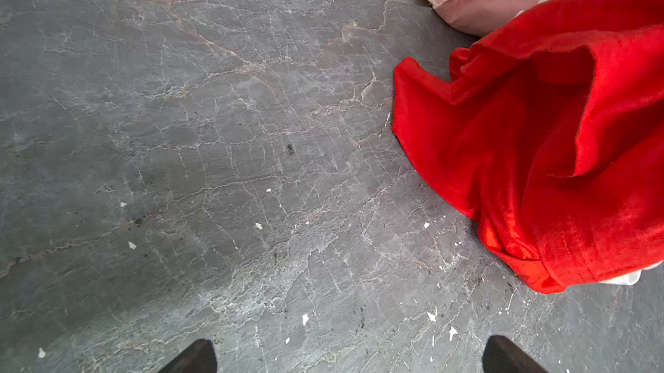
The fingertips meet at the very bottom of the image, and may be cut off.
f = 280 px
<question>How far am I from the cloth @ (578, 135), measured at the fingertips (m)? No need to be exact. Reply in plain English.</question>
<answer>Looks like 0.21m.</answer>
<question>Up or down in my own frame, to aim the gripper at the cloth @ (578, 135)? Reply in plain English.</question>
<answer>Go up.</answer>
